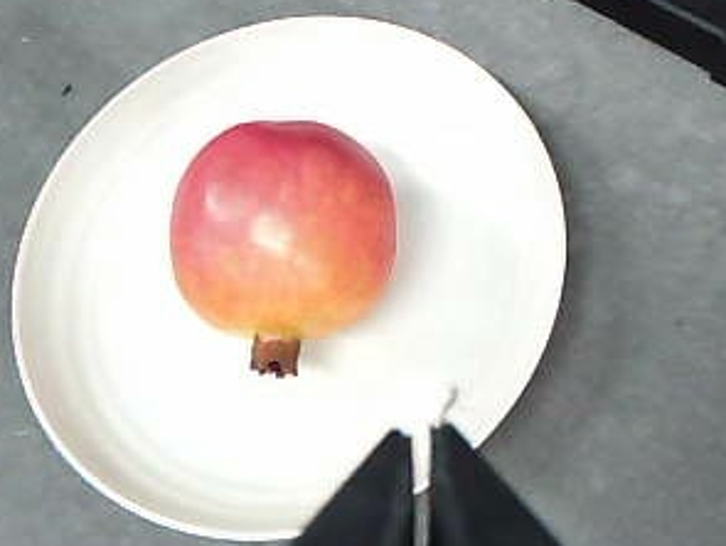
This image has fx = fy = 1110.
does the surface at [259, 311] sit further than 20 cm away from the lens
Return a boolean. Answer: True
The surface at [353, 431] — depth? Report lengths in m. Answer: 0.391 m from the camera.
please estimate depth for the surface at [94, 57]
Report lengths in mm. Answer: Around 486 mm.
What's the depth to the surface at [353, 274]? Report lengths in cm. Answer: Roughly 37.8 cm.
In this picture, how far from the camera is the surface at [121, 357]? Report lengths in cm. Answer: Around 41.6 cm.
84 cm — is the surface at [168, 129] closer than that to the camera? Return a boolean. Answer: True
